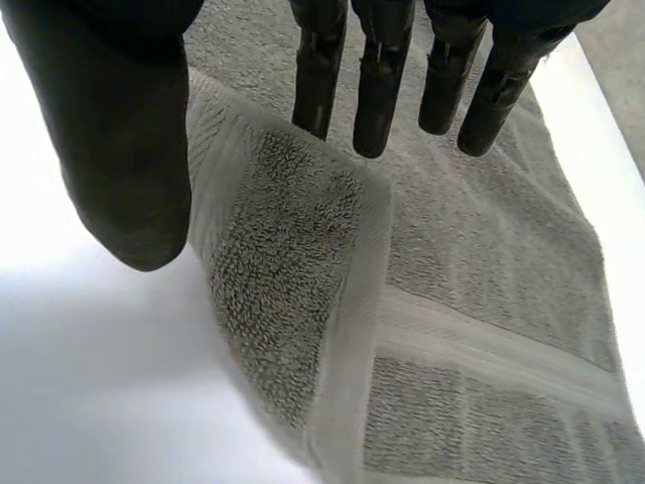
What's the camera's distance to the surface at (19, 227)? Round it.
13 centimeters
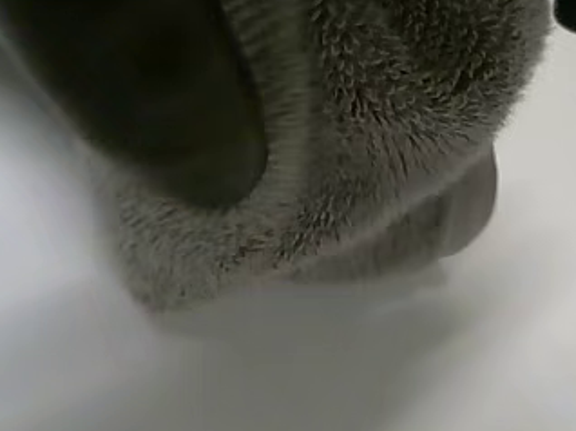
What's the camera's distance to the surface at (426, 428)? Round it.
21 centimeters
